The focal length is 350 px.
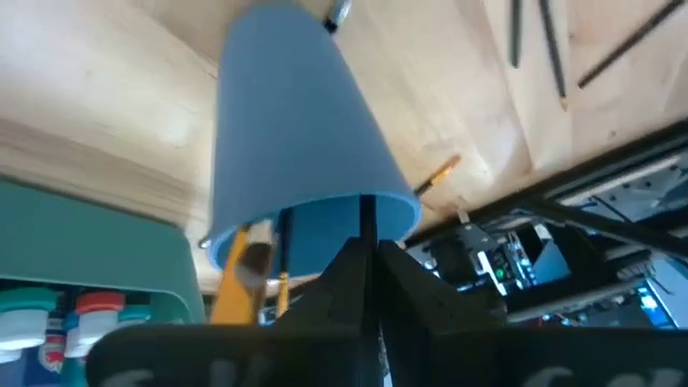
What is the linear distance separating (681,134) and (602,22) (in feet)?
0.950

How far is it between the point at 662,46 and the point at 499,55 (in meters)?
0.157

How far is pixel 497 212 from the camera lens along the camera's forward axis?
1.658 ft

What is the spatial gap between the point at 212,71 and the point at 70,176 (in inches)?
5.67

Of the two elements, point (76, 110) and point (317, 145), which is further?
point (76, 110)

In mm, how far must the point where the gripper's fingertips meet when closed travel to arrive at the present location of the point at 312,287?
43

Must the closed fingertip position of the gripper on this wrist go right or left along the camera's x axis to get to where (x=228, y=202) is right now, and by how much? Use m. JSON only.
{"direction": "left", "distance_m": 0.046}

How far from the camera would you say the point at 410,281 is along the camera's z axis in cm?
7.4

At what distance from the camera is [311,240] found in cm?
17.2

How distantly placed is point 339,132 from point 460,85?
182 millimetres

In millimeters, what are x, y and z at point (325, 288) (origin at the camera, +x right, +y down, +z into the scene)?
(-3, 18, 69)

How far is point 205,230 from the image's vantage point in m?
0.381

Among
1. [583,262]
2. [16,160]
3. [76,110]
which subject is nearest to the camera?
[76,110]

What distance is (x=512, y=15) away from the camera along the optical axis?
217mm

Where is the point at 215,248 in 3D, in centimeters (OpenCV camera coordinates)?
(-3.9, 1.7, 10.8)

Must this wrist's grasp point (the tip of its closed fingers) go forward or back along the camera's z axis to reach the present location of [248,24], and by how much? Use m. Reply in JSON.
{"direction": "forward", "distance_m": 0.058}

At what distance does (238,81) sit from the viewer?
14.3cm

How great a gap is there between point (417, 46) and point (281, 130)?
144 millimetres

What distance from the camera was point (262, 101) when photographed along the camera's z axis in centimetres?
12.9

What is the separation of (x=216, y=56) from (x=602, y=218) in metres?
0.477

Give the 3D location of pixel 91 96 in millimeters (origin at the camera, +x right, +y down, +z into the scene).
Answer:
(-142, -57, 196)

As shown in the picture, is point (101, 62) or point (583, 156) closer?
point (101, 62)

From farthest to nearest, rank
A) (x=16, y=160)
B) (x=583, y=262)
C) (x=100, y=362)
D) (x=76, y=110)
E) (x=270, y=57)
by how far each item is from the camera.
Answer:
(x=583, y=262) → (x=16, y=160) → (x=76, y=110) → (x=270, y=57) → (x=100, y=362)

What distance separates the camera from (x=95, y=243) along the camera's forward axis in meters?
0.262

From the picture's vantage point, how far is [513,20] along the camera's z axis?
221 mm

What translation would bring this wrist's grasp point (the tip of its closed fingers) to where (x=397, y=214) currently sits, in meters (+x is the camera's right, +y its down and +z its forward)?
(0.011, -0.011, 0.027)

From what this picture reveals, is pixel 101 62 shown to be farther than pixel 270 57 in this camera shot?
Yes
